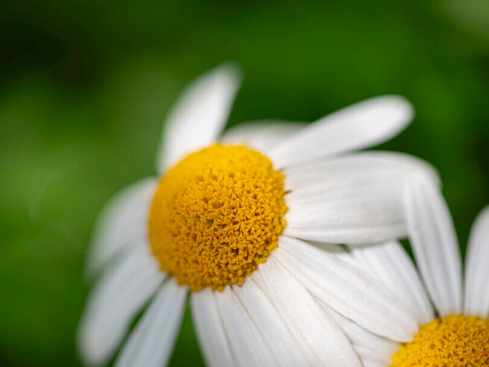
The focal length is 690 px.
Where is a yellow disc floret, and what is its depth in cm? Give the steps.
Pixel: (217, 216)
Edge pixels: (174, 276), (260, 154)
Apparent span = sqrt((260 - 174)^2 + (276 - 154)^2) = 149 px
True span ≈ 1.4 cm
Distance = focal length * true span / apparent span = 690 * 1.4 / 149 = 6.5 cm
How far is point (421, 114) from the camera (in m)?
0.082
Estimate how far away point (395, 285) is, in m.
0.064
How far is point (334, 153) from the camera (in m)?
0.069
